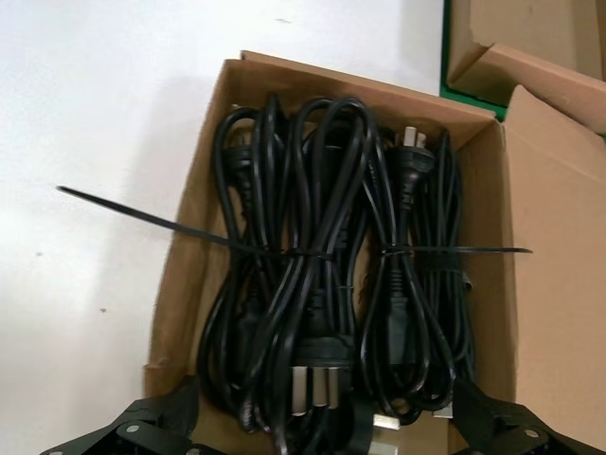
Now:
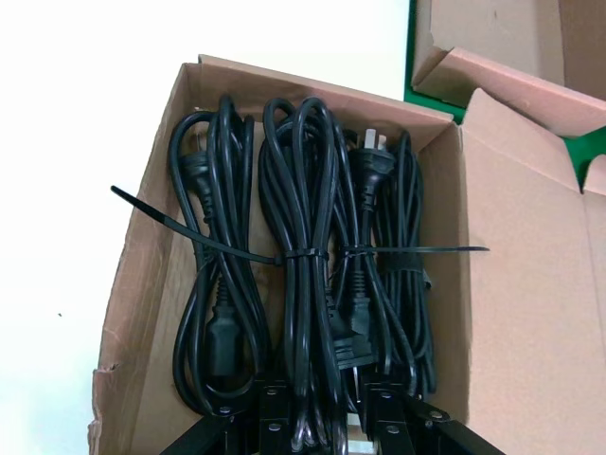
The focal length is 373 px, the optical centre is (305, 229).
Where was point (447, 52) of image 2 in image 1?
[487, 48]
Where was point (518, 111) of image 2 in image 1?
[557, 109]
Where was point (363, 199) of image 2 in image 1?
[401, 197]
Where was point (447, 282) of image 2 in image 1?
[490, 282]
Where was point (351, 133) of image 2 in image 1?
[389, 131]
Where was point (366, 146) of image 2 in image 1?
[406, 144]
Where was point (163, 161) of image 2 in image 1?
[208, 157]
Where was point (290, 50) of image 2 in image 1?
[325, 47]
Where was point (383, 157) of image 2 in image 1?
[424, 155]
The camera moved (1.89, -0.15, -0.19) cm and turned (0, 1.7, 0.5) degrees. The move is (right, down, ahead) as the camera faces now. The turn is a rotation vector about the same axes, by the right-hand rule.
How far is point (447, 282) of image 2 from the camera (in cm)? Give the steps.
Same point in image 1: (490, 282)
Lens distortion: small
Without the rotation = (490, 282) rotated by (0, -1.7, -0.5) degrees = (477, 280)
Disparity in x = 477 - 447 = 30 px
Pixels from centre = 477 - 305 = 172 px
Depth = (focal length * move right - pixels from centre * move ahead) / disparity = (373 * 1.89 - 172 * (-0.19)) / 30 = (704.97 - (-32.68)) / 30 = 737.65 / 30 = 24.6 cm
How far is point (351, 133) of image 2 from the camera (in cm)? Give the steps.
Same point in image 1: (389, 131)
Lens distortion: small
Without the rotation = (389, 131) rotated by (0, -1.7, -0.5) degrees = (377, 131)
Disparity in x = 377 - 351 = 26 px
Pixels from centre = 377 - 305 = 72 px
Depth = (focal length * move right - pixels from centre * move ahead) / disparity = (373 * 1.89 - 72 * (-0.19)) / 26 = (704.97 - (-13.68)) / 26 = 718.65 / 26 = 27.6 cm
